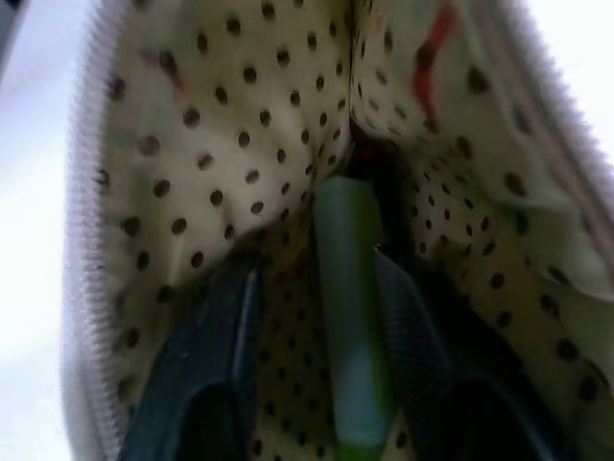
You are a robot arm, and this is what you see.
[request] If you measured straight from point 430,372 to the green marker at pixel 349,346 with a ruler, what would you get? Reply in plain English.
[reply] The distance separating point 430,372 and the green marker at pixel 349,346 is roughly 42mm.
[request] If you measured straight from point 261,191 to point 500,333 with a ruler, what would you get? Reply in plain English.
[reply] The distance separating point 261,191 and point 500,333 is roughly 59mm.
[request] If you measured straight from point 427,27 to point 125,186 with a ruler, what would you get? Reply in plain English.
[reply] The distance separating point 427,27 and point 125,186 is roughly 56mm.
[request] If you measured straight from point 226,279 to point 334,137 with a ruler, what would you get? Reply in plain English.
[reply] The distance separating point 226,279 and point 334,137 is roughly 62mm.
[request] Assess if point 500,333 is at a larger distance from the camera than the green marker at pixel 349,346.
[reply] Nope.
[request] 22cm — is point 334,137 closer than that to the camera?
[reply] Yep.
